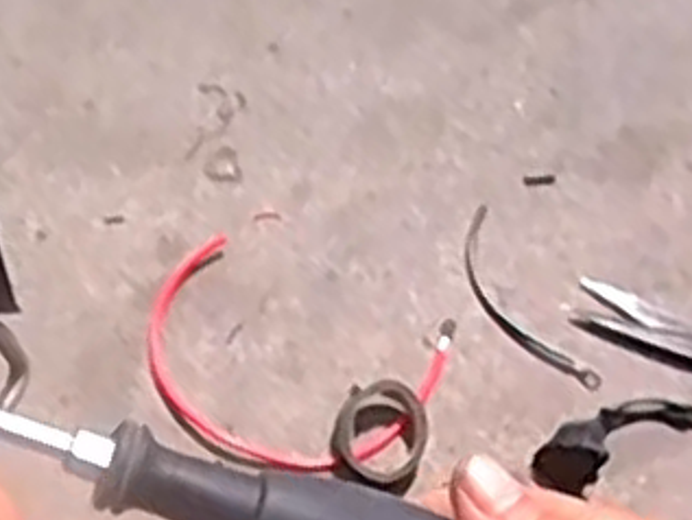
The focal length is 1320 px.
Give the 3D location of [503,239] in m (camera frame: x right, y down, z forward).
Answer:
(0.102, -0.014, 0.873)

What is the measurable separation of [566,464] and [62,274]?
33.2 centimetres

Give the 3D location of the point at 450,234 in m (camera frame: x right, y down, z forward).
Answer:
(0.068, -0.017, 0.874)

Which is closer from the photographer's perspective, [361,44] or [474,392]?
[474,392]

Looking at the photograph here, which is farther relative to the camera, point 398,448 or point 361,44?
point 361,44

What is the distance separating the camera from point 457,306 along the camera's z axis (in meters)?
0.849

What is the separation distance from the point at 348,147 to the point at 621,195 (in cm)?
18.5

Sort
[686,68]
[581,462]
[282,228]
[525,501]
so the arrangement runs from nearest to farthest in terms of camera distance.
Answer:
[525,501]
[581,462]
[282,228]
[686,68]

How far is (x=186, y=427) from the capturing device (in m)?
0.793

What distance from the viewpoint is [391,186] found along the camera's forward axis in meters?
0.893

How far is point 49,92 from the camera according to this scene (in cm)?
90.9

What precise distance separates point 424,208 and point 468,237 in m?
0.036

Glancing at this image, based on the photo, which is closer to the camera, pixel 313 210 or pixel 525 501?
pixel 525 501

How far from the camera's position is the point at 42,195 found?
87.1 centimetres

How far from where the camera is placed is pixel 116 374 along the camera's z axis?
80.1 centimetres

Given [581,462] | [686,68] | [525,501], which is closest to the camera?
[525,501]

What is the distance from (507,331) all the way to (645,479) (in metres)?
0.120

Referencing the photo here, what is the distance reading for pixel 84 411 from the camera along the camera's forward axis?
2.560ft

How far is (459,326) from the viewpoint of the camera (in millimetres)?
843

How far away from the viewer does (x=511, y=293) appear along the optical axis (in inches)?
33.64

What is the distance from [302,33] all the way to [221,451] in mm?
327

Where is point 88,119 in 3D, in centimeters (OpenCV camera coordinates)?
(-17.8, -9.7, 89.9)

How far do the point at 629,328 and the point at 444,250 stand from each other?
4.95 inches
